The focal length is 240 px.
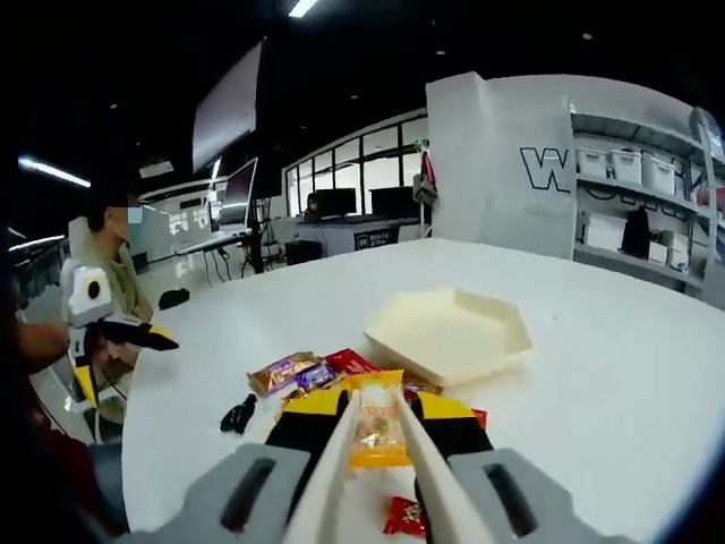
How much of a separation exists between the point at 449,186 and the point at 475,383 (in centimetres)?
253.5

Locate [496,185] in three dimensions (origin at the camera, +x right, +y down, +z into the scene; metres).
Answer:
(1.210, -0.998, 2.048)

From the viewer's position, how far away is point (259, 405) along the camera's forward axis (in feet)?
0.647

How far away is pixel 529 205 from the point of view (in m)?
0.832

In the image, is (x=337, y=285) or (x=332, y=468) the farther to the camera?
(x=337, y=285)

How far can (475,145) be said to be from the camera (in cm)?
201.4

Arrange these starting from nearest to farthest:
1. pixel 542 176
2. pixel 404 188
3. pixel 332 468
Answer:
pixel 332 468 → pixel 542 176 → pixel 404 188

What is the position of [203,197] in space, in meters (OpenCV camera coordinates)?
(-4.460, -2.220, 4.641)

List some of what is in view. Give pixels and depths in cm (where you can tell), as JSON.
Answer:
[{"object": "cream hexagonal tray", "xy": [449, 332], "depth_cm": 31.3}, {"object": "yellow cake packet", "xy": [377, 427]}, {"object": "white tabletop", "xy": [589, 374]}]

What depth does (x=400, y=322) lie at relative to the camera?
1.085 feet

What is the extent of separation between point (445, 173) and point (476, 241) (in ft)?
2.691

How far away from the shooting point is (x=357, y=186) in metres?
4.257

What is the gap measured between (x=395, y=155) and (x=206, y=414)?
3.996 metres

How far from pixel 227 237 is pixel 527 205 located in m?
1.147

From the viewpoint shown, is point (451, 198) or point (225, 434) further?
point (451, 198)

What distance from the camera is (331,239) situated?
2480 mm

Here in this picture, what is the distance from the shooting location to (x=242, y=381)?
23.0cm

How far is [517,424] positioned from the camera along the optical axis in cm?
15.9
